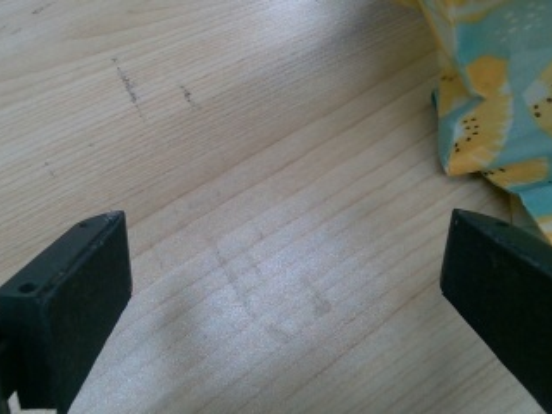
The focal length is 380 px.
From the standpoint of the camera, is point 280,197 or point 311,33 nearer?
point 280,197

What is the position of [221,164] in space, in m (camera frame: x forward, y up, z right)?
(0.143, 0.016, -0.021)

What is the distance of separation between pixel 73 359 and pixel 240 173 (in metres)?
0.089

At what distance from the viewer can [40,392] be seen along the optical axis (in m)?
0.062

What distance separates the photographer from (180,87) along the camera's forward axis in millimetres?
159

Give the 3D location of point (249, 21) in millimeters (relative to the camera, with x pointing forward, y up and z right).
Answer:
(175, 87, -13)

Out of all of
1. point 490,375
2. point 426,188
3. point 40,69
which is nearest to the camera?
point 490,375

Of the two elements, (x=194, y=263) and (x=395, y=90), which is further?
(x=395, y=90)

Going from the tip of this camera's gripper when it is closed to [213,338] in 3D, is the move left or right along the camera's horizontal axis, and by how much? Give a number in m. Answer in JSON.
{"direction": "left", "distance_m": 0.020}

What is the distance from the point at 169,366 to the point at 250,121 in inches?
3.74

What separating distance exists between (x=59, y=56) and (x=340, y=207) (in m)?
0.147

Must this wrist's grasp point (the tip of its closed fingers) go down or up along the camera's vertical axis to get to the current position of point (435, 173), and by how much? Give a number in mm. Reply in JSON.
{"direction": "up", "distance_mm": 20}

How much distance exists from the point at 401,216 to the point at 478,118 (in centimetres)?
4.1

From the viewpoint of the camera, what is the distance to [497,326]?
8.2 centimetres

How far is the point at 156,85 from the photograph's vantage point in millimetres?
159

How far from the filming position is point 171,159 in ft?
0.472

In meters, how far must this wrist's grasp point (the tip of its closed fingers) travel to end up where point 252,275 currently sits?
0.021

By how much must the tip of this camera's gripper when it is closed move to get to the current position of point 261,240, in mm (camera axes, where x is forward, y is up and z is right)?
(17, -4, -5)

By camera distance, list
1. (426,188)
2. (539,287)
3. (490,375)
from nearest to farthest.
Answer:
(539,287), (490,375), (426,188)

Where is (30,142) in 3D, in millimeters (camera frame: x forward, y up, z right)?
(147, 27, -102)

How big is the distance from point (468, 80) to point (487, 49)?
0.010m

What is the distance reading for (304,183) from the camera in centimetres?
14.0

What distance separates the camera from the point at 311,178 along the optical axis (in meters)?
0.141

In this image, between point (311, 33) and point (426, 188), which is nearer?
point (426, 188)

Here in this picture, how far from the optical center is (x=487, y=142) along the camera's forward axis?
0.132 m

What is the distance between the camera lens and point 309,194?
0.138 metres

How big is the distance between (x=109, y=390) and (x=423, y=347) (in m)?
0.097
